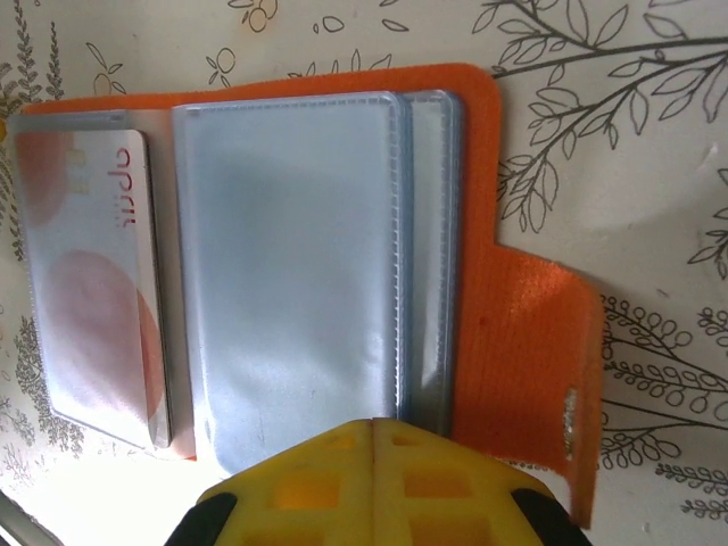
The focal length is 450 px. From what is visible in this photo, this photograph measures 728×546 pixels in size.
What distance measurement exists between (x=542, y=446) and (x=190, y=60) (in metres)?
0.118

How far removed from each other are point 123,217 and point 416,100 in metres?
0.080

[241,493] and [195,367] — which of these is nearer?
[241,493]

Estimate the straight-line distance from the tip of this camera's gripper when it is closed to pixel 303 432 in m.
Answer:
0.017

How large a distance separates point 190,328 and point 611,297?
0.093 m

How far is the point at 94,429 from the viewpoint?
5.51 inches

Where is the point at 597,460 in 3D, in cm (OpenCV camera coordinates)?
(4.0, 3.2, 7.6)

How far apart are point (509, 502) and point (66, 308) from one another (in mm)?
132

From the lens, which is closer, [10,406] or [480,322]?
[480,322]

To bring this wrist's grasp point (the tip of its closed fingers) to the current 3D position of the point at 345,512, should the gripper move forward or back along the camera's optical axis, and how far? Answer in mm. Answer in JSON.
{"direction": "back", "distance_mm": 34}

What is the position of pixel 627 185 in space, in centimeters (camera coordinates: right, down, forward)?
(4.0, -1.3, 6.8)

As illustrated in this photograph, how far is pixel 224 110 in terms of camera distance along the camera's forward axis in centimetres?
9.2

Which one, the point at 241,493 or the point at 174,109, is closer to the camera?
the point at 241,493

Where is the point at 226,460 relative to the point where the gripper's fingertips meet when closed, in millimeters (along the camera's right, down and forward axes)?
(-38, 13, 21)

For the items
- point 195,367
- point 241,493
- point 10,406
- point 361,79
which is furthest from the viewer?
point 10,406

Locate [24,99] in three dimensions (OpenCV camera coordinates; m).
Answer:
(-0.121, -0.061, 0.154)

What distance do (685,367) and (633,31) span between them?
0.168 feet

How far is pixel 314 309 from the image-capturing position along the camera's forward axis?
0.300 feet

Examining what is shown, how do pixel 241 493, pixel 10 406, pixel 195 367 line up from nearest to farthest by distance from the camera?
pixel 241 493
pixel 195 367
pixel 10 406

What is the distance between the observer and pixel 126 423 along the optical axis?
12.9 cm

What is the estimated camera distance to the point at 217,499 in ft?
0.205

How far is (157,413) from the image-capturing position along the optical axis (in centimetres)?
12.1

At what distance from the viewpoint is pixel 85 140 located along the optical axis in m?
0.112

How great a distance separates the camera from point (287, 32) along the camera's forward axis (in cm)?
9.4

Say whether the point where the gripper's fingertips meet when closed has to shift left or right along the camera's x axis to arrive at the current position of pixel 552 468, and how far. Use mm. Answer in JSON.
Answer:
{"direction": "right", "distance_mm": 33}

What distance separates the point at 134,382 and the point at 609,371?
0.383ft

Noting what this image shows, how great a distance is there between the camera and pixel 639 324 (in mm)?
70
